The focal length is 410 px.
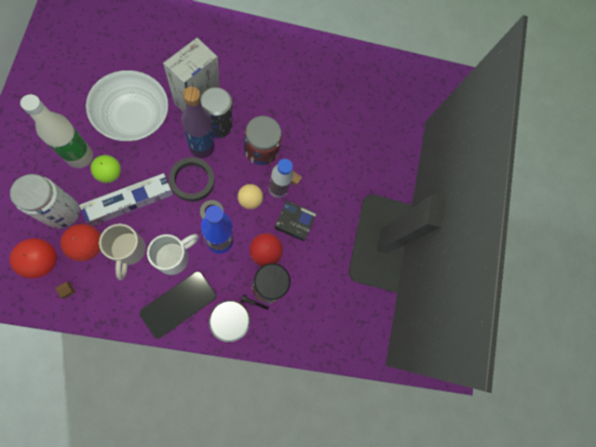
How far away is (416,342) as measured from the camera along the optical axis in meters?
0.692

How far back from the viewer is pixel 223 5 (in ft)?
7.157

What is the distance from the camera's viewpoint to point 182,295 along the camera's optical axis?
885mm

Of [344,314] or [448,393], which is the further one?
[448,393]

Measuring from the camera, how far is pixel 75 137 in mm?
838

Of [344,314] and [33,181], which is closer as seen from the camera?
[33,181]

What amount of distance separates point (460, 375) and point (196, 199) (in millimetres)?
645

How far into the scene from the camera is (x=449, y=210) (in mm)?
701

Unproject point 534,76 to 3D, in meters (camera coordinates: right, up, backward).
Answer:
(1.349, 0.838, -2.359)

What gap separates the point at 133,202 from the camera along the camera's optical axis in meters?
0.889

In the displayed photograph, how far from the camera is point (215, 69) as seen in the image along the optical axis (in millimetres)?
896

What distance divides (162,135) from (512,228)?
182.7 centimetres

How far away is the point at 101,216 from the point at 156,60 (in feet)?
1.370

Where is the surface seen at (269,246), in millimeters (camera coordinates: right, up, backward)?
(-60, -48, -877)

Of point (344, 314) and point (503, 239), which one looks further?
point (344, 314)

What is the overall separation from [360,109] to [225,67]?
0.359 m

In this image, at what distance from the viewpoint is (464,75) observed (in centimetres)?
113.8

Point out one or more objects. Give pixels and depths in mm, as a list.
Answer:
- mug (170, 252): 908 mm
- bottle (281, 178): 867 mm
- jar (262, 140): 901 mm
- can (219, 110): 878 mm
